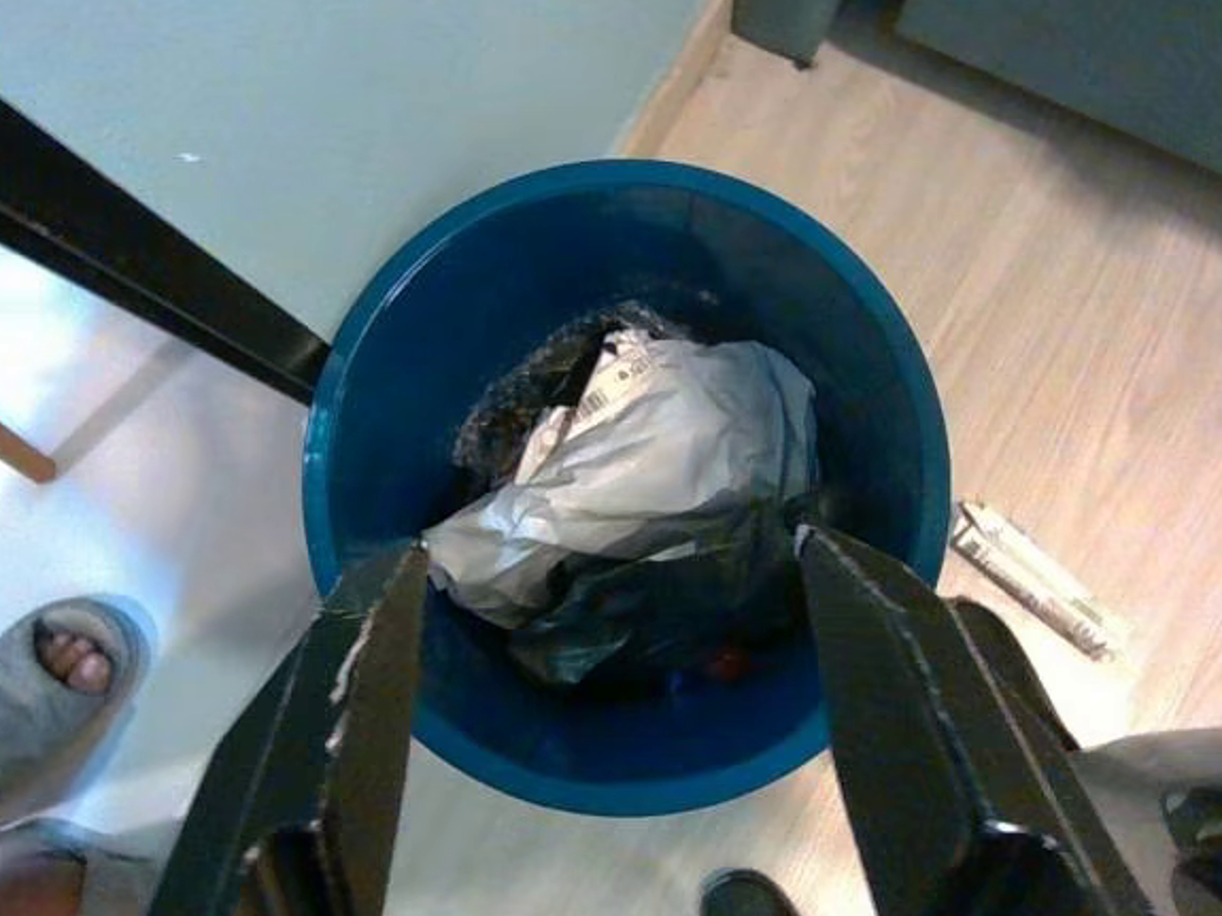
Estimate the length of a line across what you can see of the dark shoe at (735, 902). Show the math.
Actual span ≈ 5.9 cm
Edges: (702, 902), (789, 902)
Span in pixels = 789 - 702 = 87 px
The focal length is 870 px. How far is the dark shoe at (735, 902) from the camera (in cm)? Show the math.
Depth = focal length · actual span / span in pixels = 870 · 5.9 / 87 = 59.0 cm
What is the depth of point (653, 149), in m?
0.725
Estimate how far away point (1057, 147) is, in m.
0.675
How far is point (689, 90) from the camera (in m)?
0.728
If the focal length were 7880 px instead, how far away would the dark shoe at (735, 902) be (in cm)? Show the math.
Depth = focal length · actual span / span in pixels = 7880 · 5.9 / 87 = 534.4 cm
